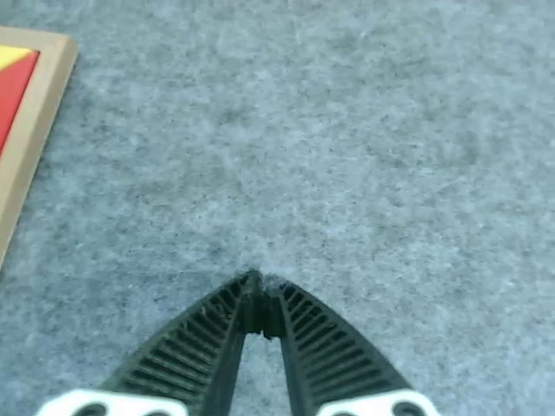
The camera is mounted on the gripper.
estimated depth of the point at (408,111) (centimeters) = 16.5
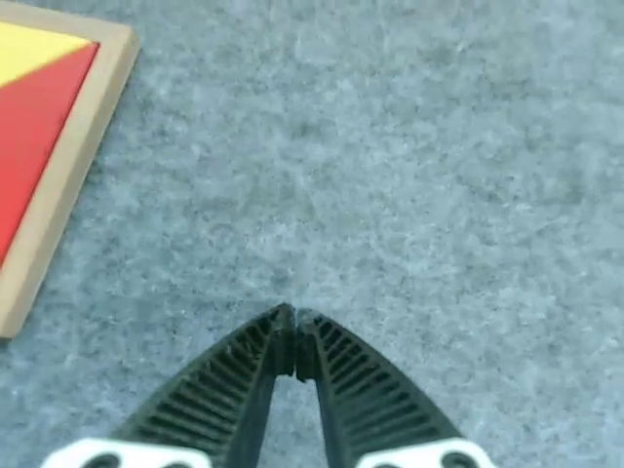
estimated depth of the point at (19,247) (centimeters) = 14.7
